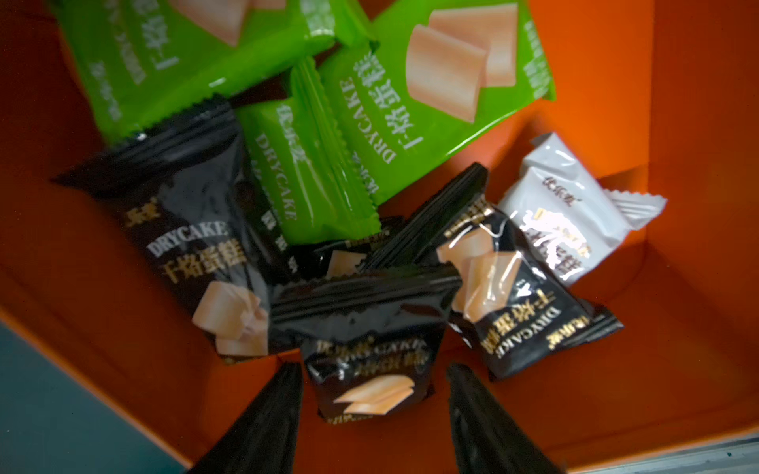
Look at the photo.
Query: Estimate depth: the black packet at (370, 348). [metres] A rough figure will do.
Result: around 0.09 m
Query: In the camera's picture, would you move the gripper up or down to point at the black packet at (370, 348)?
Result: up
